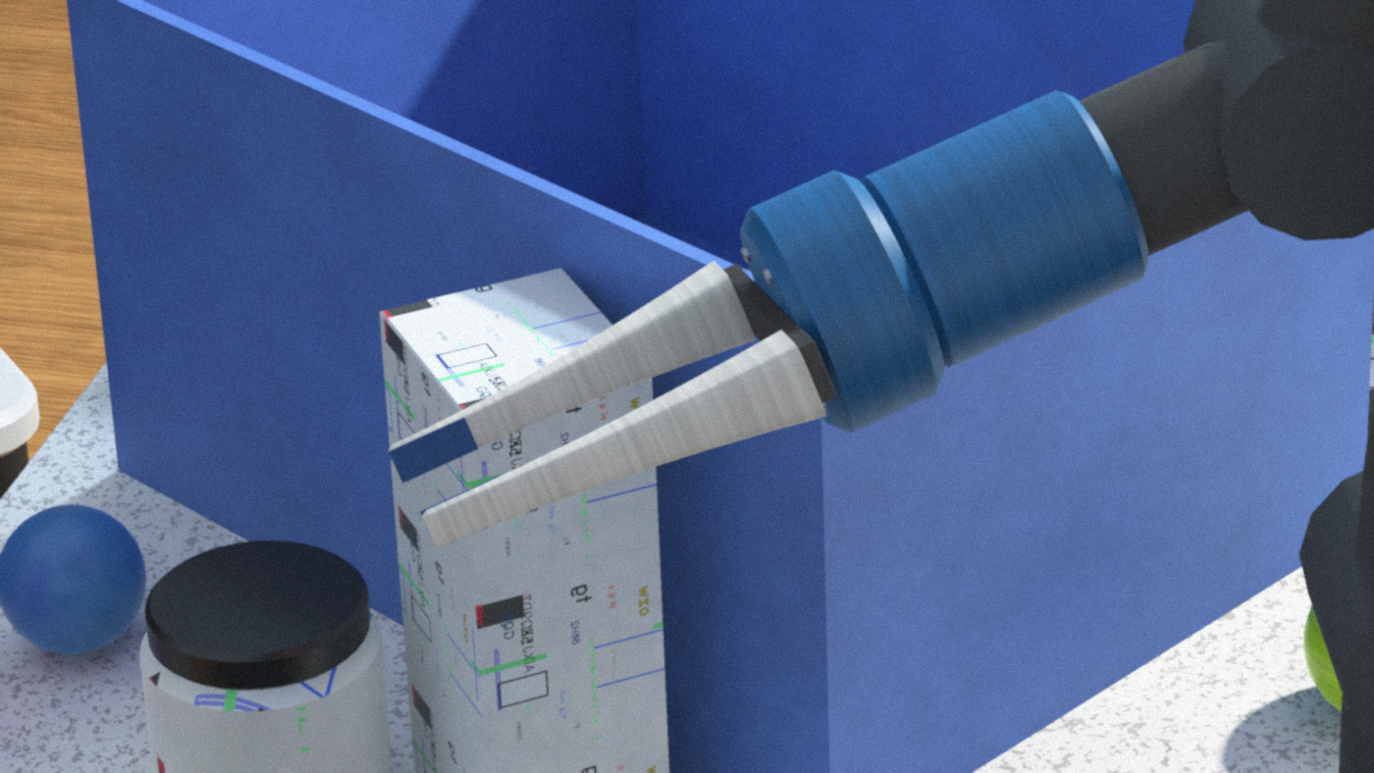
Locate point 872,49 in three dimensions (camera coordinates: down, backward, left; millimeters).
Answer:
(-138, -1939, -76)

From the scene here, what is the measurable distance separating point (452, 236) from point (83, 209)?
245.9cm

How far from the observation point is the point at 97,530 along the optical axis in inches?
69.94

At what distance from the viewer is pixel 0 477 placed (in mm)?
2904

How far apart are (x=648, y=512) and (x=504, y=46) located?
0.423 m

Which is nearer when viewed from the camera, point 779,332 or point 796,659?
point 779,332

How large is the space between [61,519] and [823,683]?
0.322m

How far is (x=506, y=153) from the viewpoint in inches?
79.17

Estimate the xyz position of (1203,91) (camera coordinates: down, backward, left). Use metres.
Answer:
(-0.089, -1.431, -0.156)

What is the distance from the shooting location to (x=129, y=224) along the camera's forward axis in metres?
1.843

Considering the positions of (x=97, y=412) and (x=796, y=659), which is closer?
(x=796, y=659)

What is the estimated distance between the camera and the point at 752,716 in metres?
1.670

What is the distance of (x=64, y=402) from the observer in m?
3.817

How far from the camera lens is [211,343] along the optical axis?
1.832 metres

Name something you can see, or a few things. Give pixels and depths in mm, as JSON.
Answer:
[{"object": "ball", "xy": [72, 579], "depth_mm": 1766}]

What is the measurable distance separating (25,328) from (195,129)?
7.133 feet

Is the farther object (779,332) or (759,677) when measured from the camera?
(759,677)

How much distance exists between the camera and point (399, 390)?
1626mm
